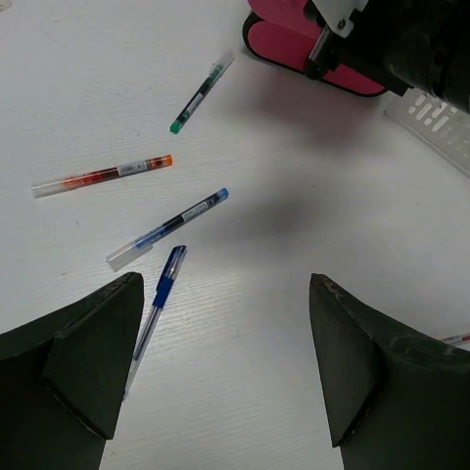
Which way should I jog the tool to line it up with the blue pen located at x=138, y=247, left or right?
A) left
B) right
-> A
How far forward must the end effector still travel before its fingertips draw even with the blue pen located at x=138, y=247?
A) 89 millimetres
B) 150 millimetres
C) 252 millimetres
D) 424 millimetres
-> B
